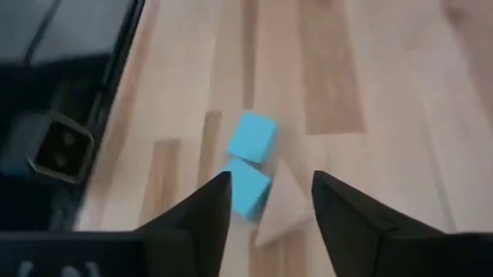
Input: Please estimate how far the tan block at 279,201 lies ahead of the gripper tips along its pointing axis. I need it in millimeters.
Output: 46mm.
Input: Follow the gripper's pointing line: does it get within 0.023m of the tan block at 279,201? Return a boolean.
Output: False
